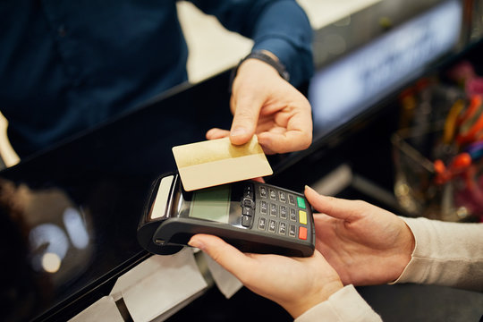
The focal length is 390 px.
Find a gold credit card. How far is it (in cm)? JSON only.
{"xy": [219, 163], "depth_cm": 35.1}
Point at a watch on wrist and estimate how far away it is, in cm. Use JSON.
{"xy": [264, 59], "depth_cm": 48.1}
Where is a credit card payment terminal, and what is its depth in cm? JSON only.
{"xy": [227, 216], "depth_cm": 34.2}
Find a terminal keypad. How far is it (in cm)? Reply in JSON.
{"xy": [281, 212], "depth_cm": 36.5}
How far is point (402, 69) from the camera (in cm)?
66.4
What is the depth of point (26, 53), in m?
0.489
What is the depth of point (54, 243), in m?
0.350
